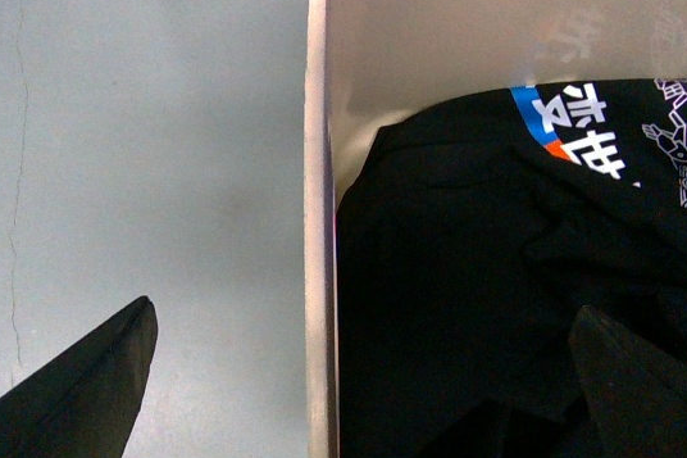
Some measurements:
Relative to the end effector, the garment located at (494, 294) falls on the right.
The garment located at (494, 294) lies ahead of the gripper tips, along the gripper axis, by 12.5 centimeters.
